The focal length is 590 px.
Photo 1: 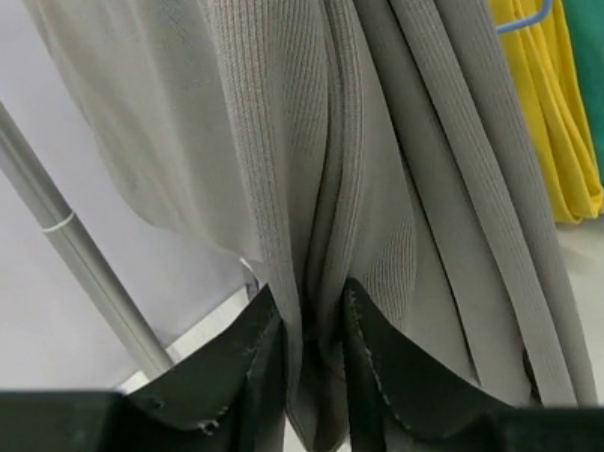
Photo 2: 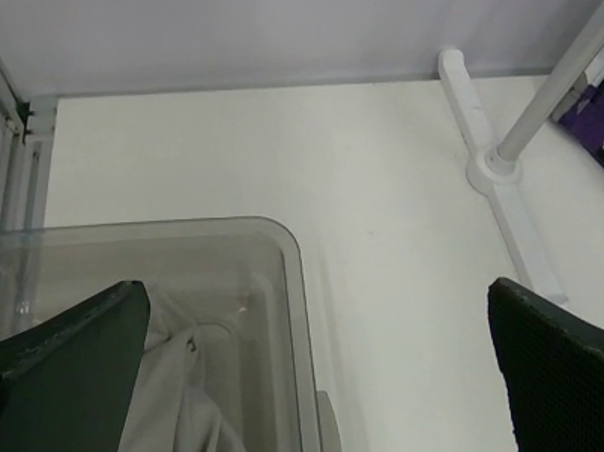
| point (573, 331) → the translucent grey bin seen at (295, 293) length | 41.2 cm |
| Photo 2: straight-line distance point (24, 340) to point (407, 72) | 73.2 cm |
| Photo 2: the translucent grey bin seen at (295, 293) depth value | 51.1 cm |
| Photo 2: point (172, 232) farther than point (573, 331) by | 43.0 cm |
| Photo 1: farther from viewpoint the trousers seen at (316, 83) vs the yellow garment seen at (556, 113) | the yellow garment |
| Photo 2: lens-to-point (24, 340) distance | 10.4 cm |
